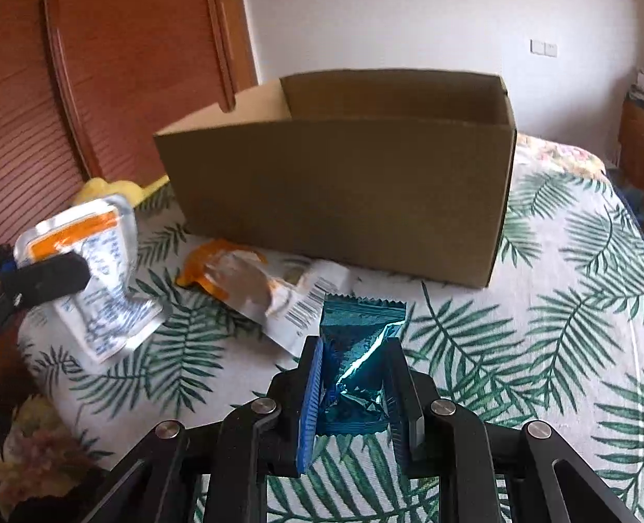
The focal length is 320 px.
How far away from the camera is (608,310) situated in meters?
0.169

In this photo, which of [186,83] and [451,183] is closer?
[451,183]

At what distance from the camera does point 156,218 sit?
39.4 cm

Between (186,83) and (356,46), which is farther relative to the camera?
(356,46)

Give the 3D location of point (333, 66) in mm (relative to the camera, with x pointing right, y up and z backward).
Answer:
(52, 1306, -1854)

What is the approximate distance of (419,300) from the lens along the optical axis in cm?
21.9

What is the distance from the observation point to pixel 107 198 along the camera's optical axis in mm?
125

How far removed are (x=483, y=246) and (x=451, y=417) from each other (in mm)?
150

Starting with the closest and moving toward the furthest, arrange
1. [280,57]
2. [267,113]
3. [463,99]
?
[463,99], [267,113], [280,57]

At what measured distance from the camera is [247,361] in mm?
204

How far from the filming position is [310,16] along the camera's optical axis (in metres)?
1.657

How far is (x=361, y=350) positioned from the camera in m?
0.113

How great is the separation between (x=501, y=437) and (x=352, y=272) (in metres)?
0.195

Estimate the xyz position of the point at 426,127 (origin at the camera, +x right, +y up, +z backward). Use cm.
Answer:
(5.5, 7.3, -15.6)

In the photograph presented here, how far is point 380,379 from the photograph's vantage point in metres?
0.111

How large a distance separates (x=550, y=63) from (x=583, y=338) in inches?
78.32

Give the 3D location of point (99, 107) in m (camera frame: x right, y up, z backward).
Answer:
(-0.669, 0.449, -0.696)

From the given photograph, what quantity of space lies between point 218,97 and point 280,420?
134.5 centimetres

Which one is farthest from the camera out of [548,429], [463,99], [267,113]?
[267,113]

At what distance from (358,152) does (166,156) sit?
19.5cm

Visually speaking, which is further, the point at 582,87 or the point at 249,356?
the point at 582,87

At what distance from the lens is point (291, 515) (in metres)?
0.122

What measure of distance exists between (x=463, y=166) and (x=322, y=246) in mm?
131
